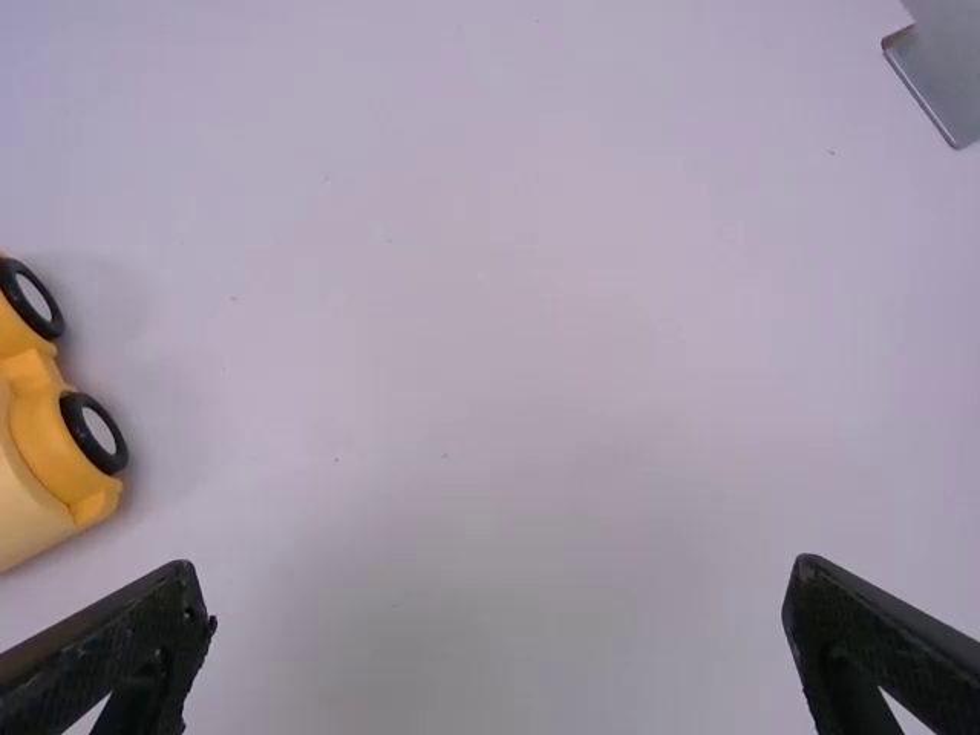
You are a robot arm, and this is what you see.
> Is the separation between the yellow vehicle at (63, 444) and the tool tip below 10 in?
yes
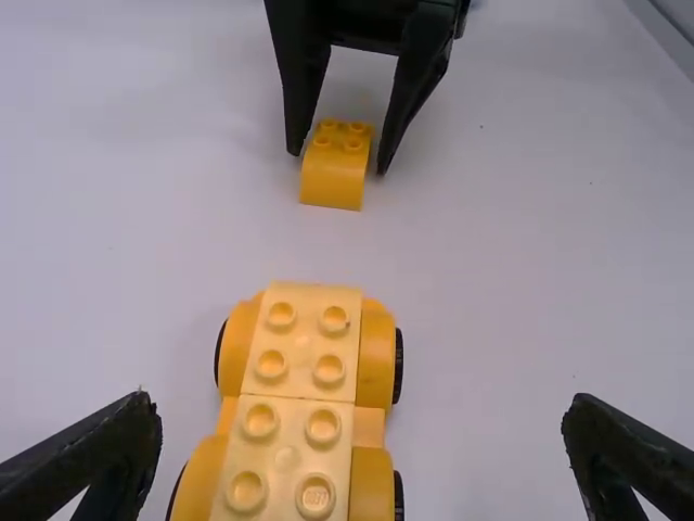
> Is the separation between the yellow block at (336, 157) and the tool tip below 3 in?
no
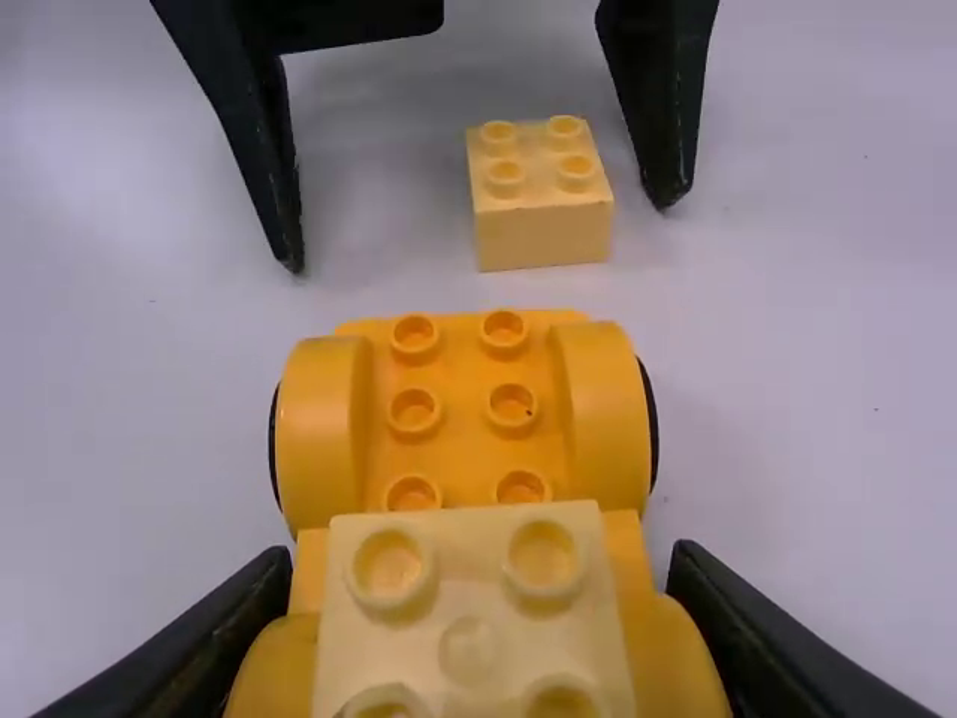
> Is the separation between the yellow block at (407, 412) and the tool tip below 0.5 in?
no
